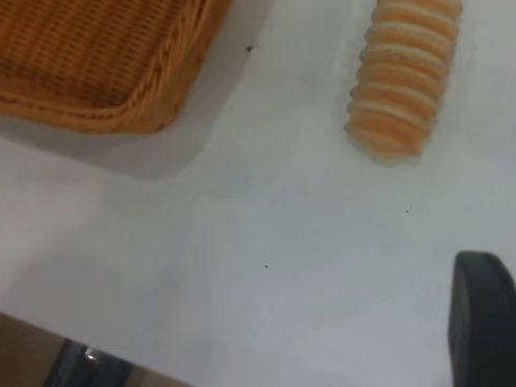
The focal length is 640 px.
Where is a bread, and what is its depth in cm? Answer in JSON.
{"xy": [407, 55], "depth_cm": 44.4}
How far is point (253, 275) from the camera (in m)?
0.442
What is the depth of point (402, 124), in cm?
43.0
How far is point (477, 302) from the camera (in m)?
0.103
